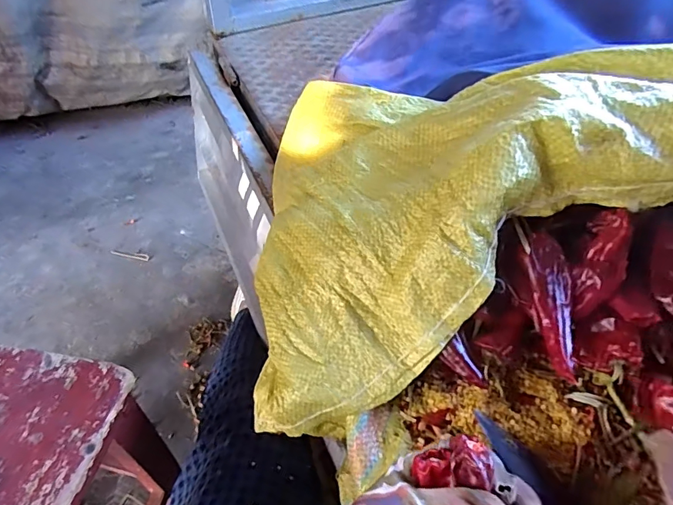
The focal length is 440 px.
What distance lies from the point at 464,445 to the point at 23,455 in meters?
0.40

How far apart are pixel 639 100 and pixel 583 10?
337mm

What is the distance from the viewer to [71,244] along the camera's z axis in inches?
57.46

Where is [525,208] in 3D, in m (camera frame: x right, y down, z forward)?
(0.138, -0.033, 0.345)

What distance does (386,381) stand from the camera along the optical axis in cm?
35.1

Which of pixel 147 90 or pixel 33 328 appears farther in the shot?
pixel 147 90

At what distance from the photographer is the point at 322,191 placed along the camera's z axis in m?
0.42

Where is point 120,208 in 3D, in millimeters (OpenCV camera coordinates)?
(-807, -165, 1566)

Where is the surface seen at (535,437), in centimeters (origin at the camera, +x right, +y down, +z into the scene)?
(14.6, 13.8, 34.7)

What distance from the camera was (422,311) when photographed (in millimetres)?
341

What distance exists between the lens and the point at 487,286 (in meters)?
0.33

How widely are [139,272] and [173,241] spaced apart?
0.15 meters

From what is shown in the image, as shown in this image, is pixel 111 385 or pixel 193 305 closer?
pixel 111 385

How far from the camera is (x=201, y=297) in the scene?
1.19 m

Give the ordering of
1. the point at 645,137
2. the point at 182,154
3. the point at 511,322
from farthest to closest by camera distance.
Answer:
the point at 182,154
the point at 511,322
the point at 645,137

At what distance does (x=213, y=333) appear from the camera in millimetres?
1084

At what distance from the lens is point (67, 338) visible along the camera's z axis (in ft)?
3.57

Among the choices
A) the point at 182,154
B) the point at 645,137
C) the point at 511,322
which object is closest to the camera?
the point at 645,137

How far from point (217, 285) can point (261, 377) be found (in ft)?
2.73

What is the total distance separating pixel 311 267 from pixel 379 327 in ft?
0.26

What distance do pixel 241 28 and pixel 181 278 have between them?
0.69 m

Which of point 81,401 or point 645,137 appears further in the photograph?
point 81,401

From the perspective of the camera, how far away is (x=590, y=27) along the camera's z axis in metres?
0.56
